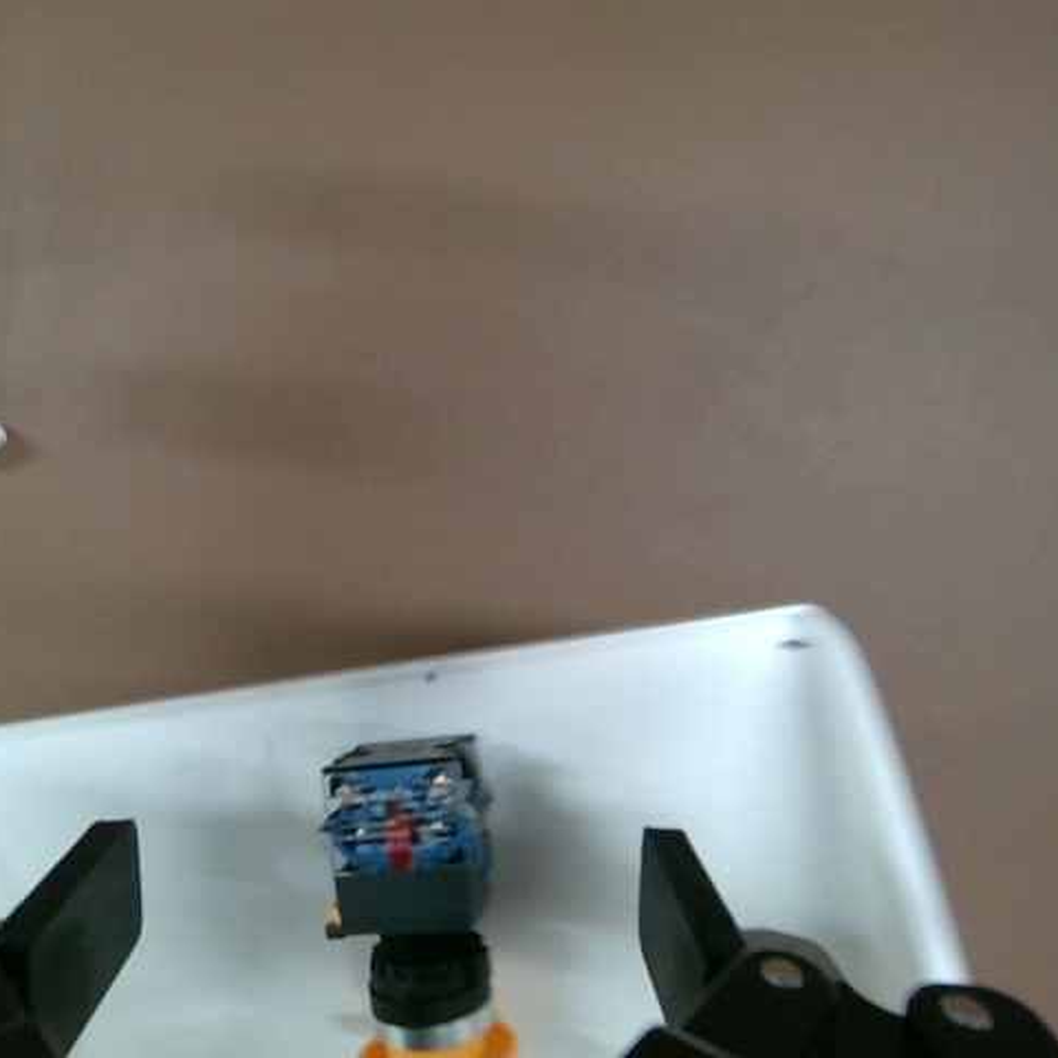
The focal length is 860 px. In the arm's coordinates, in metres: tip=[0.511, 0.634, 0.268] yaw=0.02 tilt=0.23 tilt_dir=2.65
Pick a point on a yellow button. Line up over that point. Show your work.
Yellow button: at (406, 847)
Going straight down, the gripper lands at: (437, 784)
Error right in the picture: about -0.006 m
Error up in the picture: about -0.013 m
Picture right, in the arm's axes = (cos(yaw), sin(yaw)) = (cos(0.02), sin(0.02)) = (1.000, 0.020)
Picture up, in the arm's axes = (-sin(yaw), cos(yaw)) = (-0.020, 1.000)
Move = error right * picture right + error up * picture up = -0.006 * (1.000, 0.020) + (-0.013) * (-0.020, 1.000) = (-0.006, -0.013) m
Goal = tip + move = (0.511, 0.634) + (-0.006, -0.013) = (0.505, 0.621) m
Length of the move = sqrt((-0.006)^2 + (-0.013)^2) = 0.014 m
Lined up already (within 0.02 m)? 0.014 < 0.02, so yes
